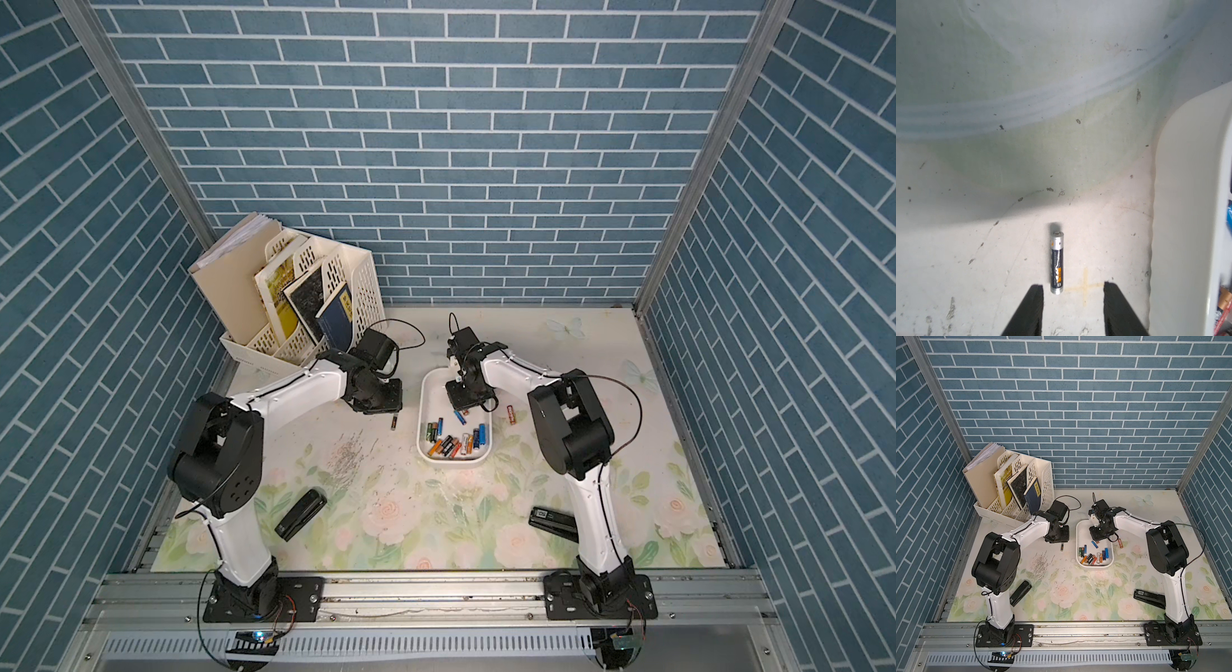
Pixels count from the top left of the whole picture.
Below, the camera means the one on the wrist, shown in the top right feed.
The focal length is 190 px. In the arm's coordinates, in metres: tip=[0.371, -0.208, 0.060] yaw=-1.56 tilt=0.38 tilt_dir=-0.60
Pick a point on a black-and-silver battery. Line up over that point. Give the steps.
Black-and-silver battery: at (1056, 263)
Going straight down, the gripper lands at: (1062, 245)
Offset right in the picture ≈ -0.004 m
Offset up in the picture ≈ -0.012 m
Picture right, in the arm's axes = (cos(yaw), sin(yaw)) = (cos(-1.56), sin(-1.56)) = (0.011, -1.000)
Picture up, in the arm's axes = (-sin(yaw), cos(yaw)) = (1.000, 0.011)
Move = offset right × picture right + offset up × picture up = -0.004 × (0.011, -1.000) + (-0.012) × (1.000, 0.011) = (-0.012, 0.004) m
New position = tip + move = (0.371, -0.208) + (-0.012, 0.004) = (0.359, -0.204) m
Distance to move = √((-0.012)² + 0.004²) = 0.013 m
Already lined up (within 0.02 m)? 0.013 < 0.02, so yes
